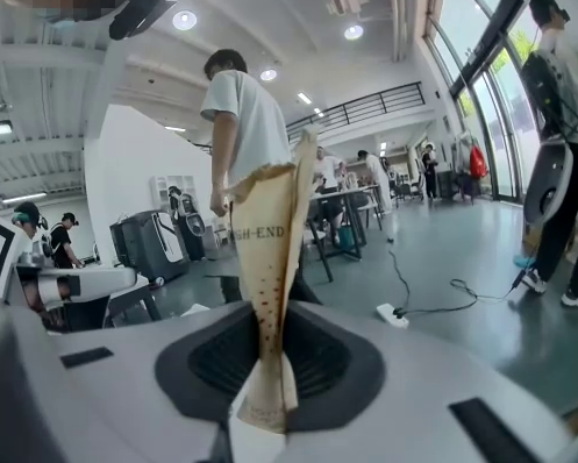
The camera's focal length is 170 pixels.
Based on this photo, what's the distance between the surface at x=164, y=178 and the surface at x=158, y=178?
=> 0.4 feet
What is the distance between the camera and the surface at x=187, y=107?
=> 19.1 feet
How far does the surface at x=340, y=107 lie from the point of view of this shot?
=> 17.0 feet
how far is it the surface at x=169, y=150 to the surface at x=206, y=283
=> 11.1 feet
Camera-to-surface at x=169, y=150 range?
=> 11.0 feet
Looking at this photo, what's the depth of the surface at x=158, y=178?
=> 10.0 feet
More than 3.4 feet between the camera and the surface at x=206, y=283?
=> yes
